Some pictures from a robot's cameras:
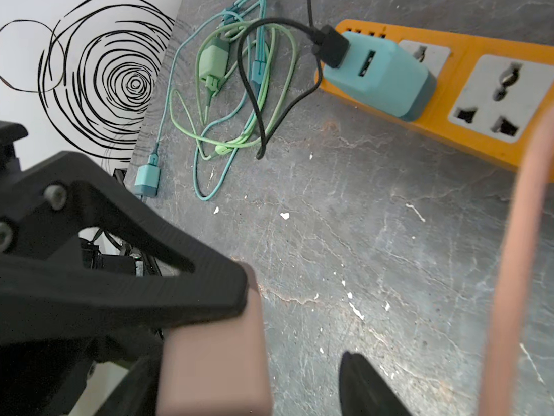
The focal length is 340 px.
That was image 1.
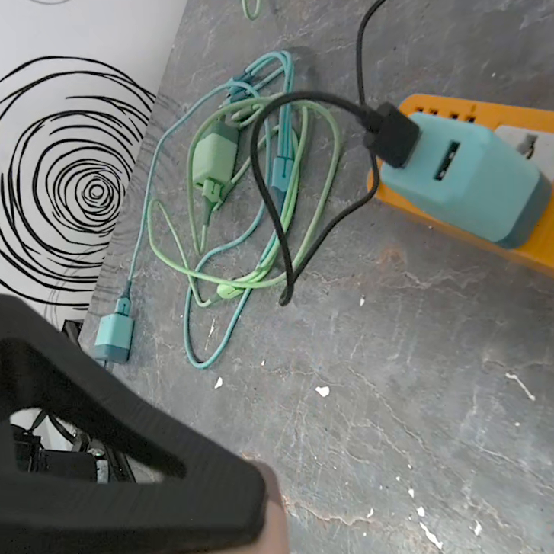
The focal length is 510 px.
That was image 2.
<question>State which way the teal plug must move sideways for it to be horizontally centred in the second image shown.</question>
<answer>Left.</answer>
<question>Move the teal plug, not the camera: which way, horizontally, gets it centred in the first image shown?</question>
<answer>Left.</answer>
